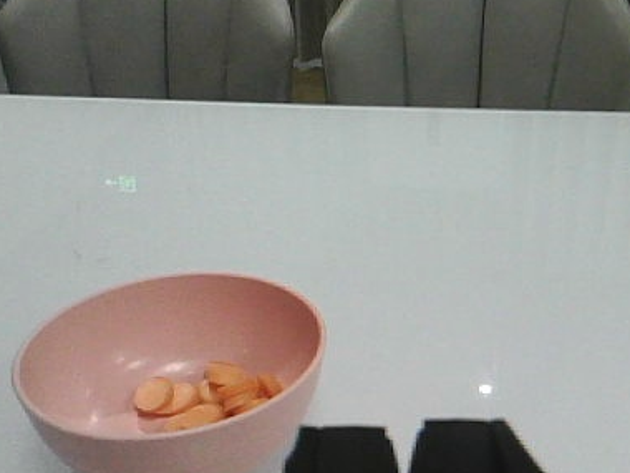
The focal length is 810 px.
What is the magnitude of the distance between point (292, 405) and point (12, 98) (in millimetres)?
748

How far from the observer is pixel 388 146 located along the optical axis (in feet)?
2.593

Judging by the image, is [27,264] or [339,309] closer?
[339,309]

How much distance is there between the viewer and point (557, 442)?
1.264 ft

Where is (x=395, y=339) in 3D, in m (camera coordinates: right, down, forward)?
(0.047, 0.060, 0.475)

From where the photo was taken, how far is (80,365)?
0.404 m

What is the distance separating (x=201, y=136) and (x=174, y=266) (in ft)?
0.933

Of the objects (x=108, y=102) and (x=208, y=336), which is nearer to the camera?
(x=208, y=336)

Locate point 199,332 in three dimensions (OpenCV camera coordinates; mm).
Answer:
(-60, 51, 434)

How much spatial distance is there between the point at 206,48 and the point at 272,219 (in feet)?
2.693

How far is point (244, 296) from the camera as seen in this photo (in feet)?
1.420

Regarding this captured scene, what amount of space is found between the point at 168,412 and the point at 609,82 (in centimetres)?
97.0

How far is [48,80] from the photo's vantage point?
54.41 inches

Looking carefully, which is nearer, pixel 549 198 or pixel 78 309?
pixel 78 309

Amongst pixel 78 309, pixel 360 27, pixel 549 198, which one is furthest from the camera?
pixel 360 27

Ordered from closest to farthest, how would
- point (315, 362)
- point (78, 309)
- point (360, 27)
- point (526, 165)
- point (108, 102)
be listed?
point (315, 362) → point (78, 309) → point (526, 165) → point (108, 102) → point (360, 27)

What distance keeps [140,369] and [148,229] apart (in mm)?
223

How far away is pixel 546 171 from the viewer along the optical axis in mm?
716

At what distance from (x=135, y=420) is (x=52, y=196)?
340 mm

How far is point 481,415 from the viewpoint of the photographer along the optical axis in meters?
0.407

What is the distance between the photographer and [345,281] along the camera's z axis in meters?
0.544

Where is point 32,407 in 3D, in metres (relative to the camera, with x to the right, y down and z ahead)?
(-0.111, 0.068, 0.333)

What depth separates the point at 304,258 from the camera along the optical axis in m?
0.577
